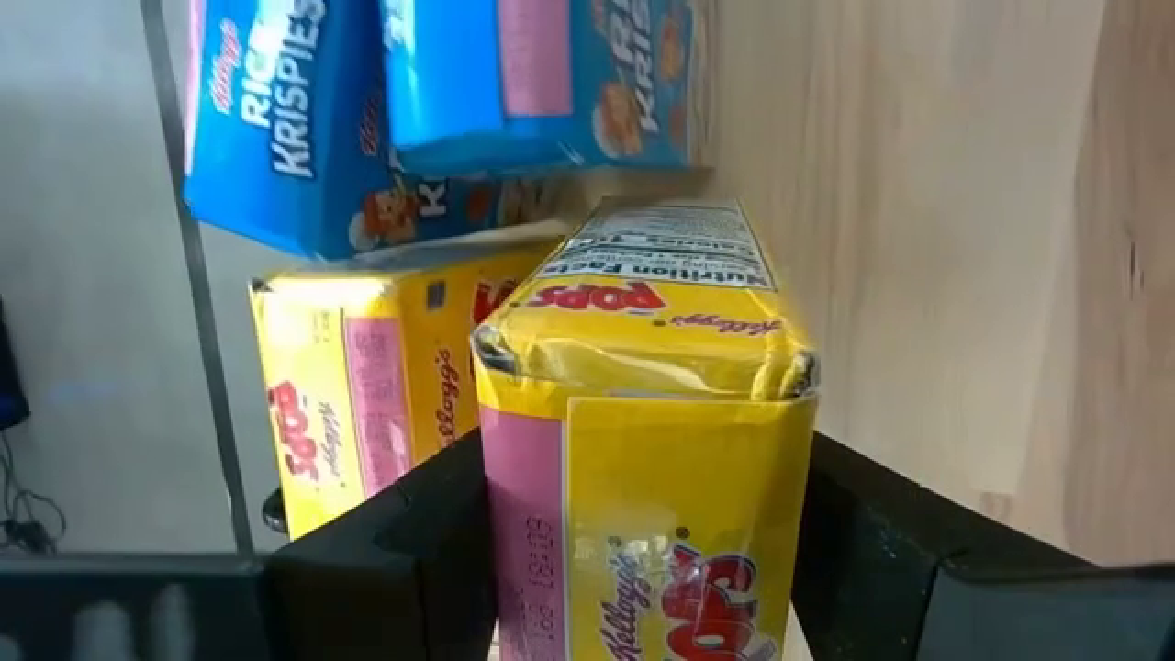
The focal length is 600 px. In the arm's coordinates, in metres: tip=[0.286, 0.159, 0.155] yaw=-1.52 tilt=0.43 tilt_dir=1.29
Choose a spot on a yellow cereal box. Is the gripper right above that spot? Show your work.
Yellow cereal box: pixel (641, 349)
Going straight down, the gripper lands at: (646, 438)
Offset right in the image ~ 0.010 m
Offset up in the image ~ 0.027 m
Image right, in the arm's axes = (cos(yaw), sin(yaw)) = (cos(-1.52), sin(-1.52)) = (0.051, -0.999)
Image up, in the arm's axes = (-sin(yaw), cos(yaw)) = (0.999, 0.051)
Move = offset right * image right + offset up * image up = 0.010 * (0.051, -0.999) + 0.027 * (0.999, 0.051) = (0.027, -0.009) m
New position = tip + move = (0.286, 0.159) + (0.027, -0.009) = (0.313, 0.150) m
Length of the move = sqrt(0.027**2 + (-0.009)**2) = 0.028 m
Lined up (within 0.02 m)? 0.028 >= 0.02, so no
